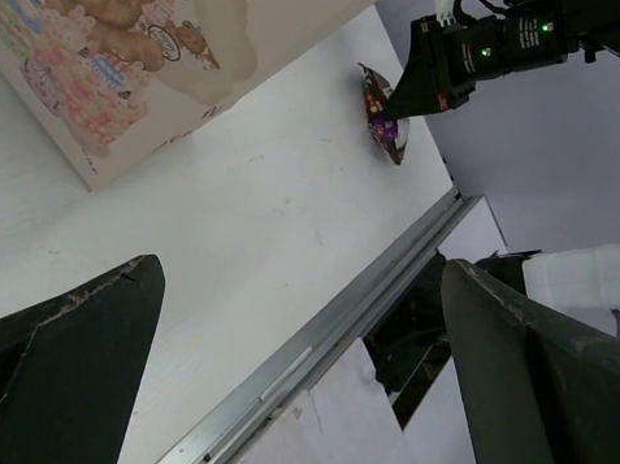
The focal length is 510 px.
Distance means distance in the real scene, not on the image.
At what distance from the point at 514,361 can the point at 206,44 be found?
0.199 m

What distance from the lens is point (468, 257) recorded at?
71.8 centimetres

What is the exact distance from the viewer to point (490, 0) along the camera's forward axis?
0.664 metres

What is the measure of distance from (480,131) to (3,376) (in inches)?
29.66

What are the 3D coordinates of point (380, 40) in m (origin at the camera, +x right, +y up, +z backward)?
(0.097, 0.262, -0.688)

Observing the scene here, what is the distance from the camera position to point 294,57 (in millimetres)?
225

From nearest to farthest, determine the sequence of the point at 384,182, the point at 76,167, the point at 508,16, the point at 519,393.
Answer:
the point at 519,393 → the point at 76,167 → the point at 508,16 → the point at 384,182

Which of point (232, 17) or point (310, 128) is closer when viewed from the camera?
point (232, 17)

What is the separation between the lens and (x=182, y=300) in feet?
1.269

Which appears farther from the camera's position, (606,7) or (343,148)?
(343,148)

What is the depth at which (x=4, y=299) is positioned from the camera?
0.303 meters

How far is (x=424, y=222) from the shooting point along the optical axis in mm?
669

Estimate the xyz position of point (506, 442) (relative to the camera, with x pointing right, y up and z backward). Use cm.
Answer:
(3.8, -4.1, -9.9)

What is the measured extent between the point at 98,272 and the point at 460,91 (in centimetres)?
39.5

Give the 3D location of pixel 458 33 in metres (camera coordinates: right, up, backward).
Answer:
(0.147, 0.198, -0.495)

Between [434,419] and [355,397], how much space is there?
5.68 inches

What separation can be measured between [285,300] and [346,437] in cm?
13.9

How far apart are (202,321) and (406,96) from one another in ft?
1.091

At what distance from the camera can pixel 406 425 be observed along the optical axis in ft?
1.795

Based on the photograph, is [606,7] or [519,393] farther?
[606,7]

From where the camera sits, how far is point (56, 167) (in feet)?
1.118

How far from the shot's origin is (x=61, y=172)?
1.124ft

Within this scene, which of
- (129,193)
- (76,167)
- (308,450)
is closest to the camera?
(76,167)
